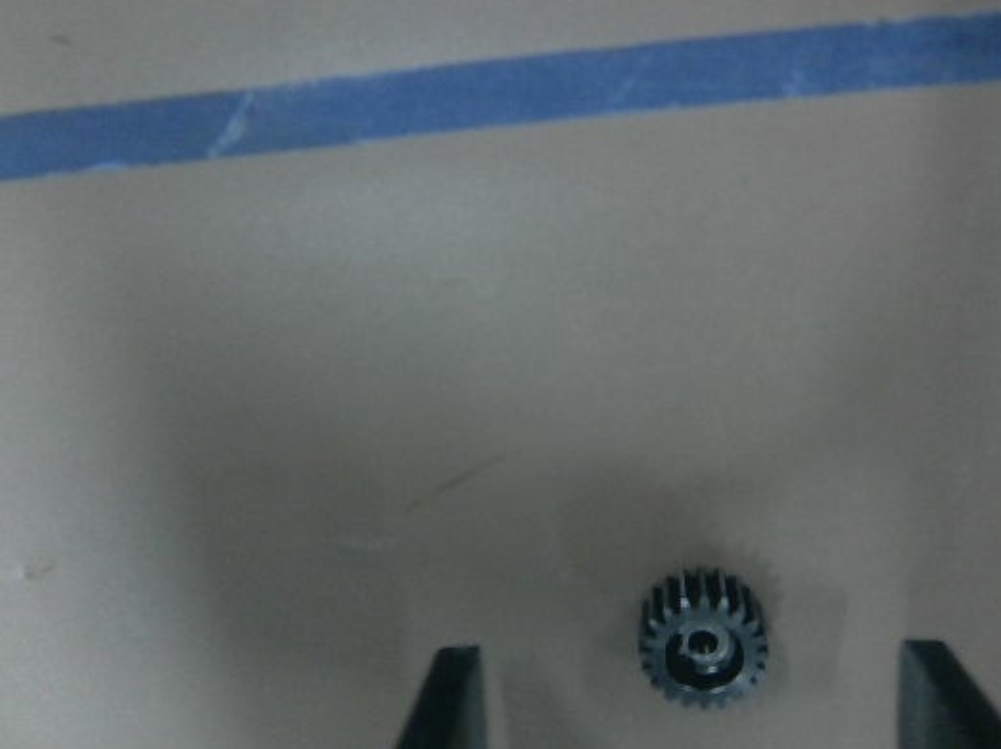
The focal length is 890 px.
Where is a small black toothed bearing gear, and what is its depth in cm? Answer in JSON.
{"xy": [700, 627], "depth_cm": 15.3}
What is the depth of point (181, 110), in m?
0.140
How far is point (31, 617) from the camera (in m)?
0.165
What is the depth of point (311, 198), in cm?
14.3
